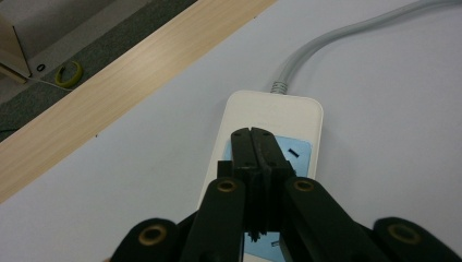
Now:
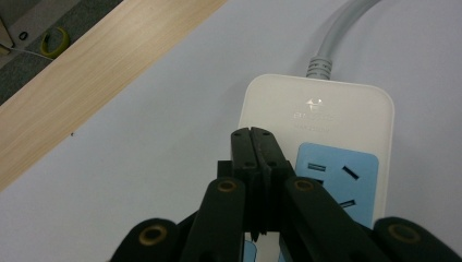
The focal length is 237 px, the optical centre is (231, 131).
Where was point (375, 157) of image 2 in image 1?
[309, 144]
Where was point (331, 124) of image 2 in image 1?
[283, 123]
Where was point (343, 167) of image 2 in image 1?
[289, 150]
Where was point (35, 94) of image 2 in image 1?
[66, 108]
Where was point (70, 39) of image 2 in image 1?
[83, 72]
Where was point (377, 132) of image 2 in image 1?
[312, 127]
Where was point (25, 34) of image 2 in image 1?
[43, 66]
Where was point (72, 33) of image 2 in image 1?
[85, 66]
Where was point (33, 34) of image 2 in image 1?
[50, 66]
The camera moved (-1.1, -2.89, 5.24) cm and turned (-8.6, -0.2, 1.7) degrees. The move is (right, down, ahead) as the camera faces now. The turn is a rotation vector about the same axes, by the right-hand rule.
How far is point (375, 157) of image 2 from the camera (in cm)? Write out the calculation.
In image 1: (309, 144)
Lens distortion: small
With the camera's turn undone = (309, 144) rotated by (8.6, 0.2, -1.7) degrees = (310, 106)
Shift in x = 310 - 375 = -65 px
Pixels from centre = 310 - 231 = 79 px
Depth = (focal length * move right - pixels from centre * move ahead) / shift = (237 * (-1.1) - 79 * 5.24) / (-65) = (-260.7 - 413.96) / (-65) = -674.66 / (-65) = 10.4 cm
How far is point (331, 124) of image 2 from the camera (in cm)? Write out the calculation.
In image 1: (283, 123)
Lens distortion: small
With the camera's turn undone = (283, 123) rotated by (8.6, 0.2, -1.7) degrees = (284, 85)
Shift in x = 284 - 331 = -47 px
Pixels from centre = 284 - 231 = 53 px
Depth = (focal length * move right - pixels from centre * move ahead) / shift = (237 * (-1.1) - 53 * 5.24) / (-47) = (-260.7 - 277.72) / (-47) = -538.42 / (-47) = 11.5 cm
